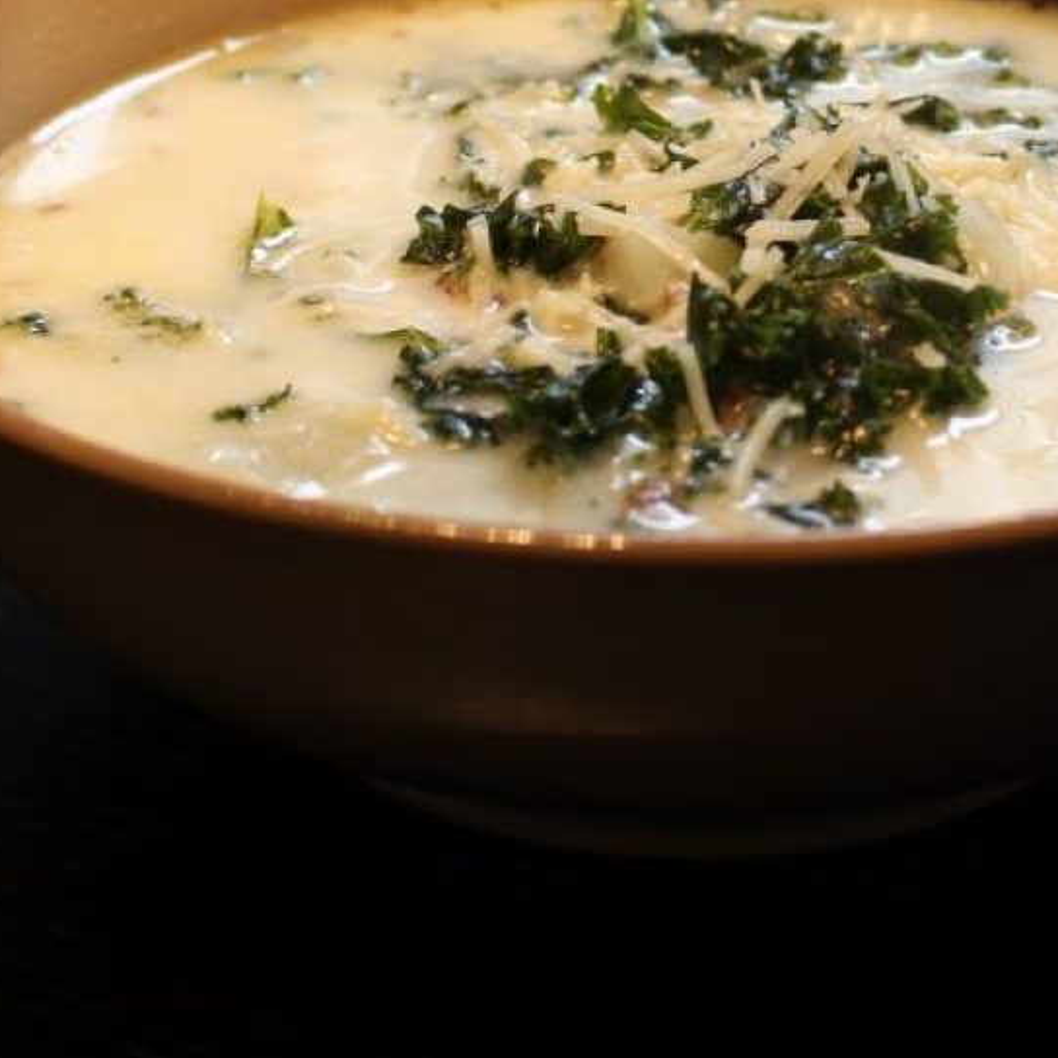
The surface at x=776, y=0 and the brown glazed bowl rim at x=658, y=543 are 23 centimeters apart.
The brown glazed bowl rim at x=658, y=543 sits 30 centimeters from the camera.
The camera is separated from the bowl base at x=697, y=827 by 34 centimeters.
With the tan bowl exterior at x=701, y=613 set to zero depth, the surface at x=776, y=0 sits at 22 centimeters.
